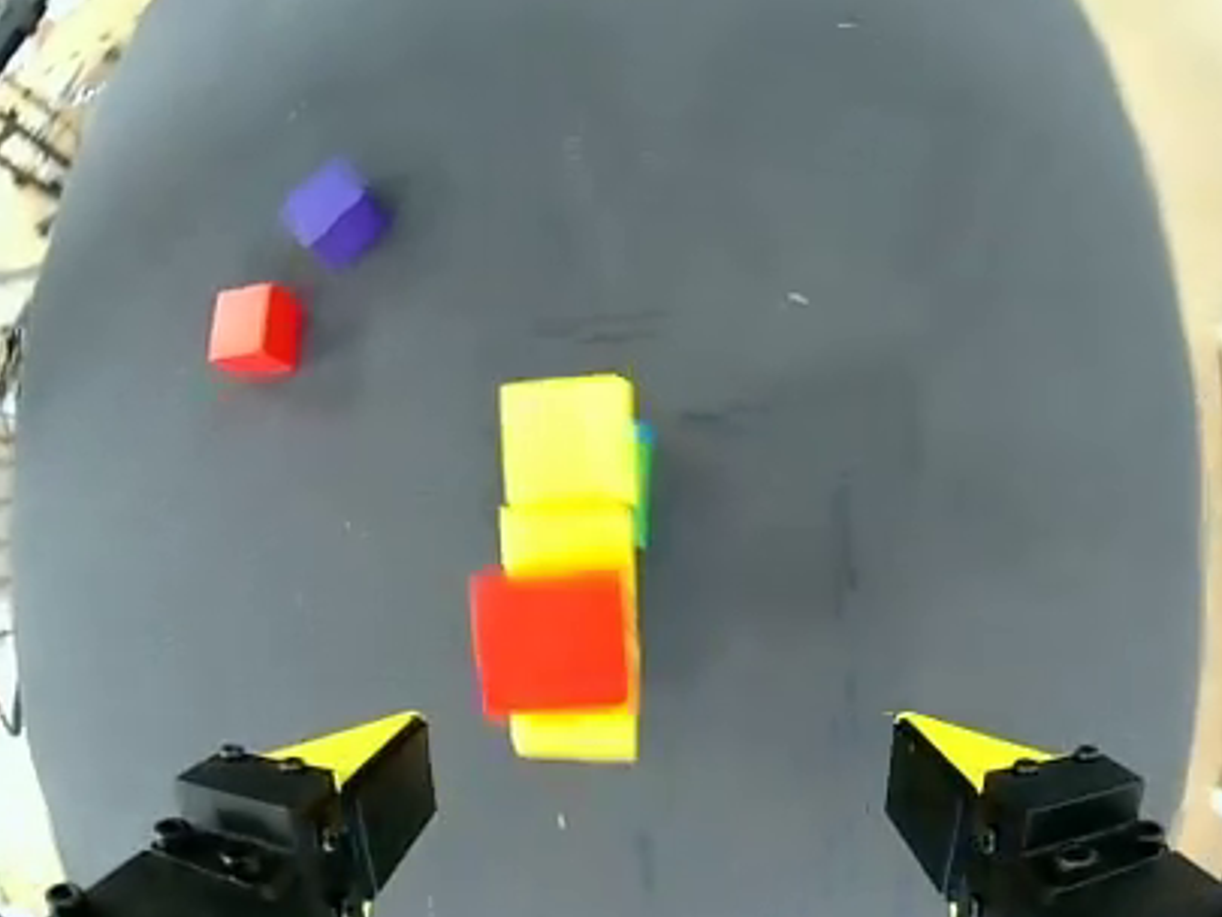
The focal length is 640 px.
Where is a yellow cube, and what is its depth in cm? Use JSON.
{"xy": [565, 423], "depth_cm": 15.1}
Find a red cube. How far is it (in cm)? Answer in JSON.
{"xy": [553, 634], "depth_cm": 14.0}
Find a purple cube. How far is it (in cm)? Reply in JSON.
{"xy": [333, 212], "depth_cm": 20.9}
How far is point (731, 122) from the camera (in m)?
0.250
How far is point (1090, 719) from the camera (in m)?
0.245
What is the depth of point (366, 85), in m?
0.243
